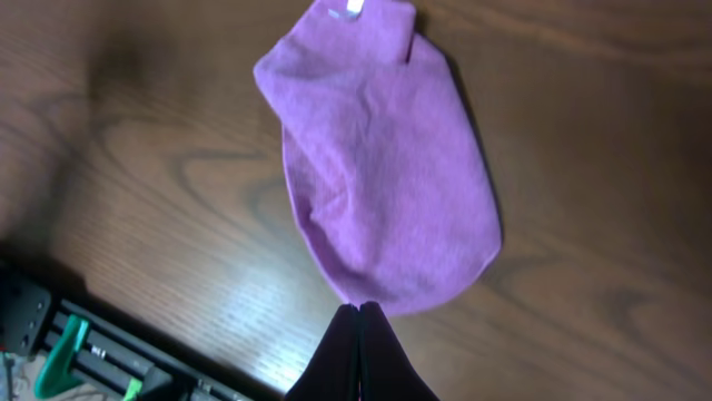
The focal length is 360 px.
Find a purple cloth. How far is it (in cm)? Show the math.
Pixel: (389, 183)
Edge pixels: (287, 182), (469, 123)
Span in the image = sqrt((469 - 287)^2 + (182 - 123)^2) = 191 px
Physical span ≈ 16.7 cm
Distance from the camera = focal length * physical span / span in the image = 360 * 16.7 / 191 = 31.5 cm
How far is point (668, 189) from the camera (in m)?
0.291
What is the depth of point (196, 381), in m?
0.328
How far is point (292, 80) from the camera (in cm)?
31.3
